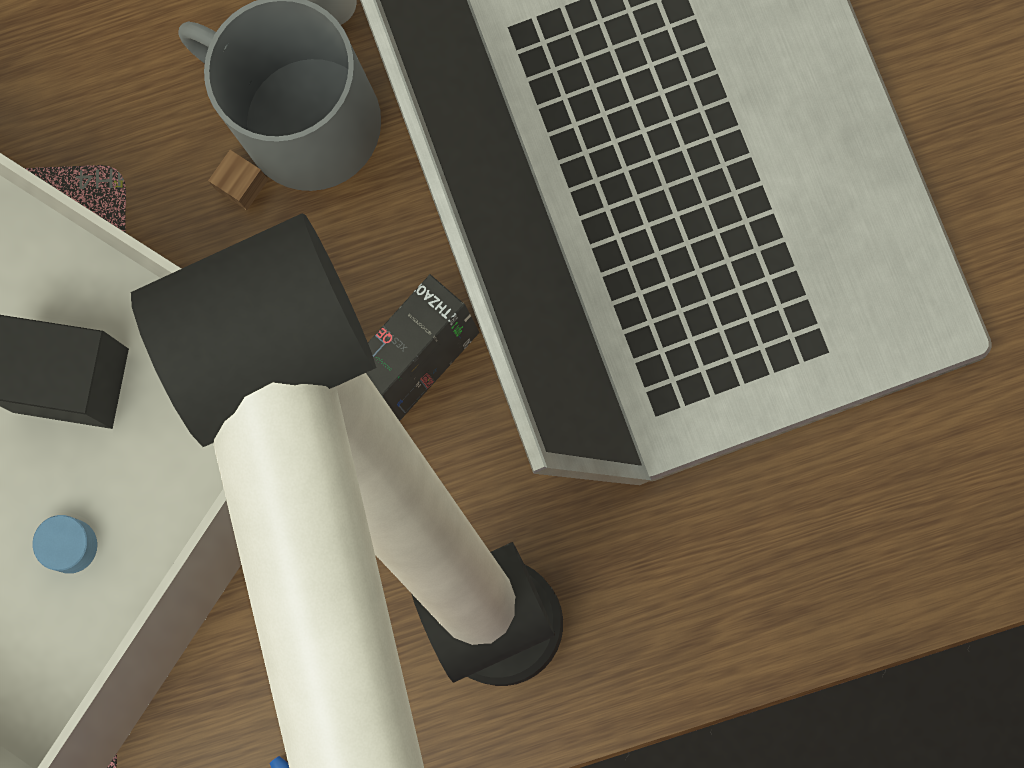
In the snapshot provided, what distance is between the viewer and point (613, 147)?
4.181ft

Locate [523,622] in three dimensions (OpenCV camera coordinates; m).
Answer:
(0.006, 0.127, 1.101)

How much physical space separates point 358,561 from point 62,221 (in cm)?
70.0

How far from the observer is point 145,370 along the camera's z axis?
1285mm

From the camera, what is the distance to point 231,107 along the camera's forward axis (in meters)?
1.260

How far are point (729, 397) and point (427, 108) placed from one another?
272 mm

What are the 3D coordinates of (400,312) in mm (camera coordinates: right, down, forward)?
(-64, -41, 1193)

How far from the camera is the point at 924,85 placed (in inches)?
50.31

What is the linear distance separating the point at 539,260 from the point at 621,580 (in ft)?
0.657

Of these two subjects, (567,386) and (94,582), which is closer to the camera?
(567,386)

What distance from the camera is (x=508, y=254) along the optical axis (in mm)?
1140

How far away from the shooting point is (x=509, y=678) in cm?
120.4

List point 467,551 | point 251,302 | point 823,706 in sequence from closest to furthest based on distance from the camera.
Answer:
point 251,302 → point 467,551 → point 823,706

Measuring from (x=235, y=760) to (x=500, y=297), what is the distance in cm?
35.0

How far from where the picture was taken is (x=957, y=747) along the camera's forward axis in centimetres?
210.1

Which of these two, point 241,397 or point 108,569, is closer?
point 241,397

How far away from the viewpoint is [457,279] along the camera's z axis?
50.47 inches
